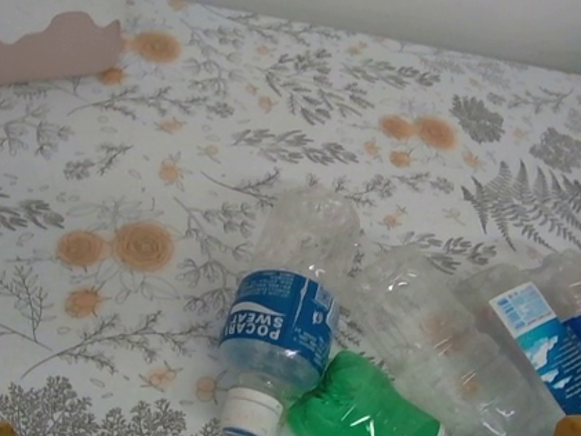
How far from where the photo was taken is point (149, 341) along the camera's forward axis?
0.331 m

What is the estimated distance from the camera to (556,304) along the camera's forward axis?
1.215 ft

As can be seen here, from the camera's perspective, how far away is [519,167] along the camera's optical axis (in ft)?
1.705

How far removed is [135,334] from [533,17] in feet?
1.868

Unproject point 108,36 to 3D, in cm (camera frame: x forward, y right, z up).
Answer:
(41.1, -13.8, 13.7)

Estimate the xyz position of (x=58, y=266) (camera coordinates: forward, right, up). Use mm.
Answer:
(342, -149, -31)

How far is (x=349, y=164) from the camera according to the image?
462 mm

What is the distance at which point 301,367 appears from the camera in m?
0.293

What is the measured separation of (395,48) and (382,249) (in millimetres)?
251

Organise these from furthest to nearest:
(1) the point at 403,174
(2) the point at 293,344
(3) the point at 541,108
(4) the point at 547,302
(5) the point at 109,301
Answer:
1. (3) the point at 541,108
2. (1) the point at 403,174
3. (4) the point at 547,302
4. (5) the point at 109,301
5. (2) the point at 293,344

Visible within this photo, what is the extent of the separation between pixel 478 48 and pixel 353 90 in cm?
23.7

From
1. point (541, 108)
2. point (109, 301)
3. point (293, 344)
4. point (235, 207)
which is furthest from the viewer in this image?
point (541, 108)

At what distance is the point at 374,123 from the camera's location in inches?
19.64

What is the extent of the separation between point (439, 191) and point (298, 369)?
243 mm

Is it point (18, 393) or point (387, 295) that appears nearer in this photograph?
point (18, 393)

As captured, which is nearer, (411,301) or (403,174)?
(411,301)

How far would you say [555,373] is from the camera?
1.090 feet

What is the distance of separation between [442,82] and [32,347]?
17.68 inches

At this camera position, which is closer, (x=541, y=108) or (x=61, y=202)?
(x=61, y=202)

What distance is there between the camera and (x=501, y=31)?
0.648 m

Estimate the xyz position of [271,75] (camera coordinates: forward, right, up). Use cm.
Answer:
(49.7, -1.8, 12.9)

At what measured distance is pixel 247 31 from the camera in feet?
1.717

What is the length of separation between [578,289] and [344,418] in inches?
7.81
